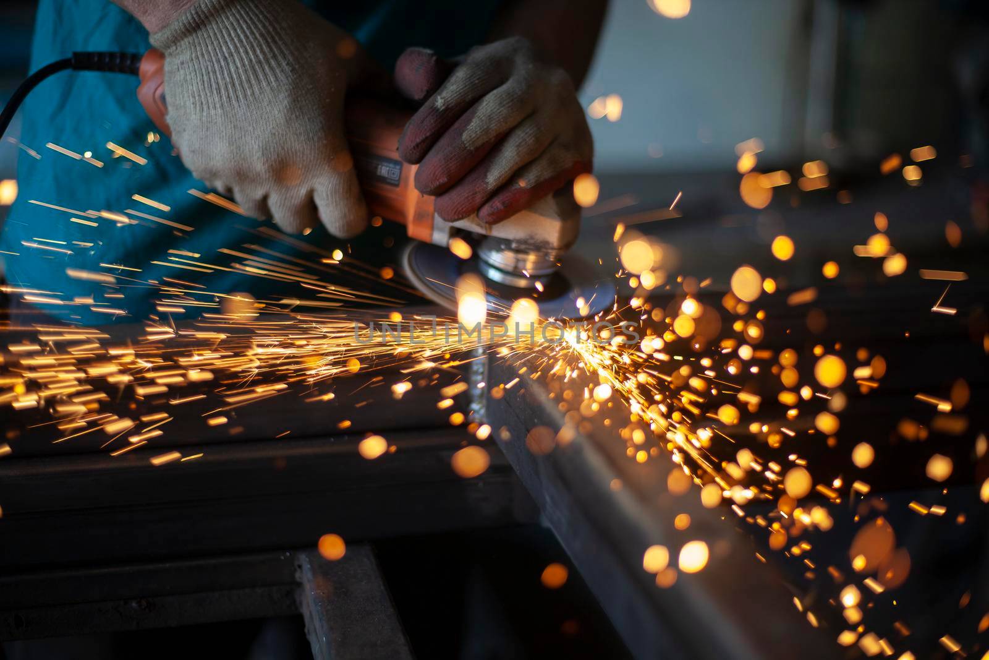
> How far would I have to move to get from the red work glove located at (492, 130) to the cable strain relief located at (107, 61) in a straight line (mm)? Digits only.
237
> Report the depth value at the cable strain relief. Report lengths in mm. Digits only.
644
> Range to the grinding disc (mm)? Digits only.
645
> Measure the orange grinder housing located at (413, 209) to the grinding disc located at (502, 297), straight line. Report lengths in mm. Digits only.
72
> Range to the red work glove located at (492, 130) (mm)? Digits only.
580
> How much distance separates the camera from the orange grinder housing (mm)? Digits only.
631
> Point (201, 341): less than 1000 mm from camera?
Yes
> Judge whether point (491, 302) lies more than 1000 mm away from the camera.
No
